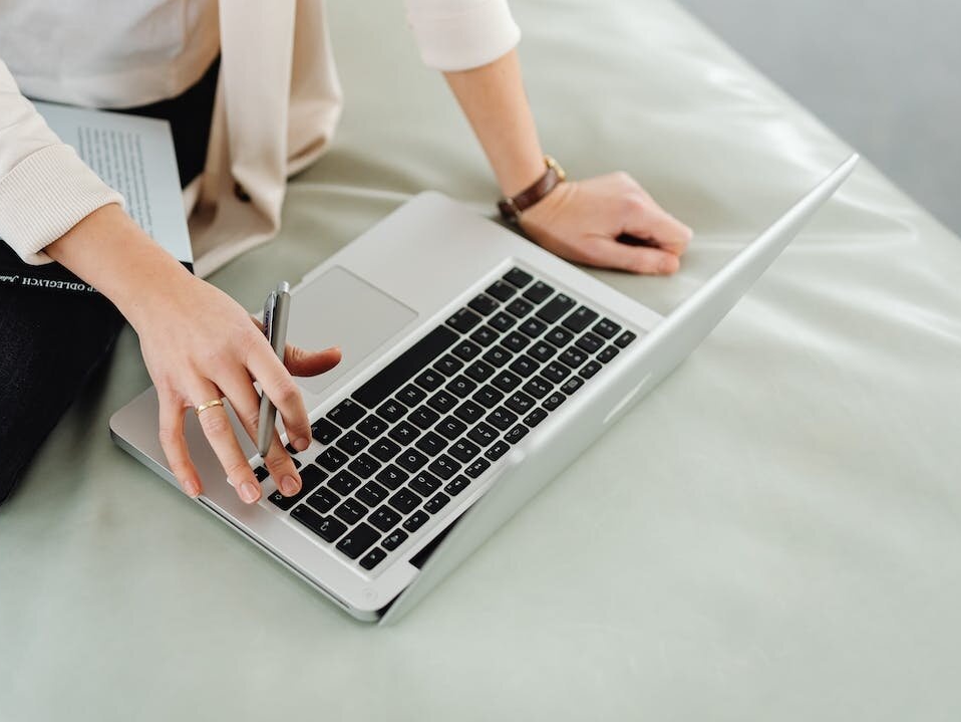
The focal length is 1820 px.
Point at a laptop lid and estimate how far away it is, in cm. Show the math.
Position in the image: (611, 396)
Edge pixels: (384, 617), (857, 158)
Apparent size = sqrt((857 - 384)^2 + (617 - 158)^2) = 659 px
Actual size: about 38.8 cm
Distance = focal length * actual size / apparent size = 1820 * 38.8 / 659 = 107.2 cm
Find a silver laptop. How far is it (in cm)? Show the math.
Position in the image: (447, 391)
Edge pixels: (231, 523), (857, 156)
Apparent size = sqrt((857 - 231)^2 + (523 - 156)^2) = 726 px
Actual size: about 46.2 cm
Distance = focal length * actual size / apparent size = 1820 * 46.2 / 726 = 115.8 cm
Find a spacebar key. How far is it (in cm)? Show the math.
Position in the image: (404, 367)
Edge pixels: (358, 402), (452, 329)
Apparent size = sqrt((452 - 358)^2 + (402 - 329)^2) = 119 px
Actual size: about 7.7 cm
Distance = focal length * actual size / apparent size = 1820 * 7.7 / 119 = 117.8 cm
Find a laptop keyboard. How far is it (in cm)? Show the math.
Position in the image: (445, 413)
Edge pixels: (308, 528), (579, 304)
Apparent size = sqrt((579 - 308)^2 + (528 - 304)^2) = 352 px
Actual size: about 22.4 cm
Distance = focal length * actual size / apparent size = 1820 * 22.4 / 352 = 115.8 cm
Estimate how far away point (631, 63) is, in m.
1.483
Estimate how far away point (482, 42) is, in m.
1.316
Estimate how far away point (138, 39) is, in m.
1.299
